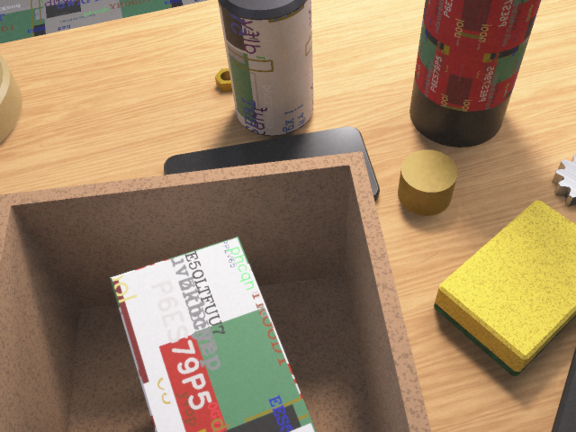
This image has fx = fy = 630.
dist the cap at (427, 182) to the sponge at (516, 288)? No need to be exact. roughly 98 millimeters
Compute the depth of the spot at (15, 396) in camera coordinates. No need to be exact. roughly 317 millimeters
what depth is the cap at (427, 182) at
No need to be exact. roughly 451 millimeters
